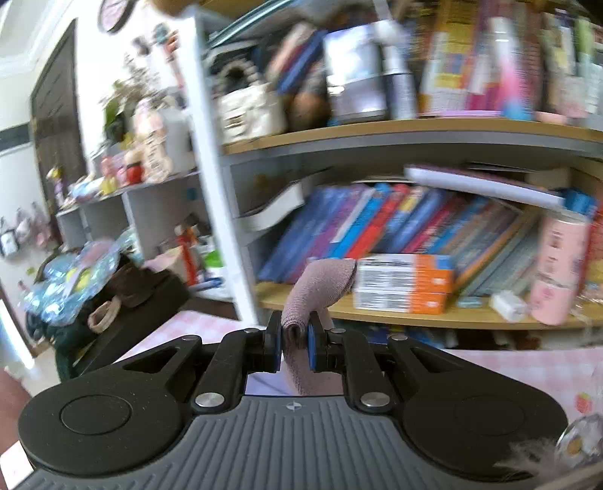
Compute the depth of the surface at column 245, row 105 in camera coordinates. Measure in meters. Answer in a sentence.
That's 0.391 m.

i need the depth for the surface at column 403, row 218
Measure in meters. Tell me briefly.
Close to 0.425 m.

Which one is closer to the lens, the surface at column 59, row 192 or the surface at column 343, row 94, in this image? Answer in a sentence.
The surface at column 343, row 94 is closer to the camera.

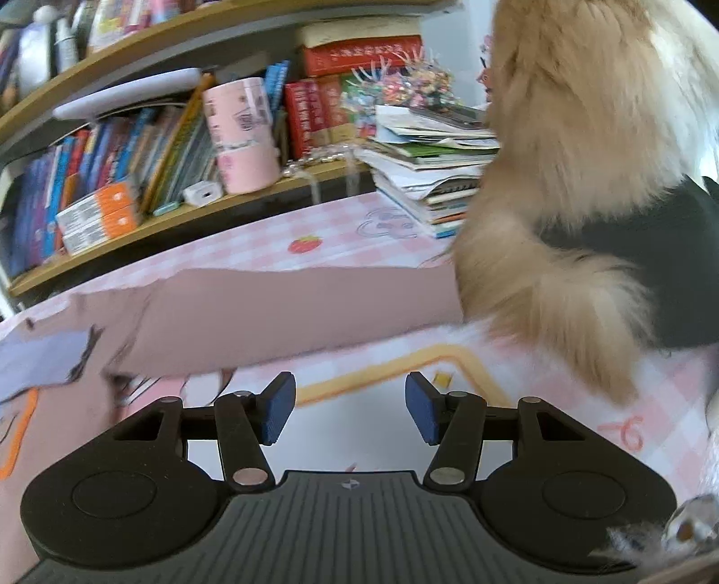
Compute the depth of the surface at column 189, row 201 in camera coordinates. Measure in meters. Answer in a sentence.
That's 0.451 m.

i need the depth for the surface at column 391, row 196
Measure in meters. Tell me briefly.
Close to 0.428 m.

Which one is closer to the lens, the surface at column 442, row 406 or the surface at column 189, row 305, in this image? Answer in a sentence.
The surface at column 442, row 406 is closer to the camera.

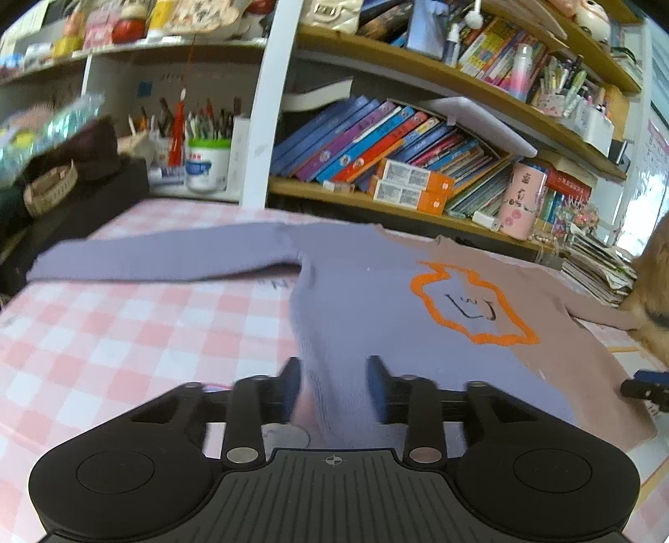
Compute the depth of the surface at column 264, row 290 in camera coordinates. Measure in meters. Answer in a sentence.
That's 0.284 m.

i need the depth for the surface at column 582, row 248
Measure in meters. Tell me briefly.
Close to 0.571 m.

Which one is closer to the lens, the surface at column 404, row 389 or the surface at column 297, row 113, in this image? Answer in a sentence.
The surface at column 404, row 389 is closer to the camera.

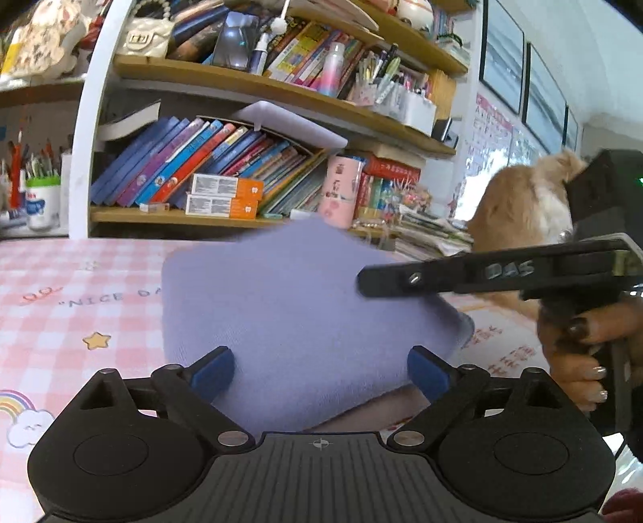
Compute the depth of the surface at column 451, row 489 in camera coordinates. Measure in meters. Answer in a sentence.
That's 0.043 m.

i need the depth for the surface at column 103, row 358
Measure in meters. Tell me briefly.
Close to 0.177 m.

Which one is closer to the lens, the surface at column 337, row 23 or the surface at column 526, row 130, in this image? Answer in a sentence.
The surface at column 337, row 23 is closer to the camera.

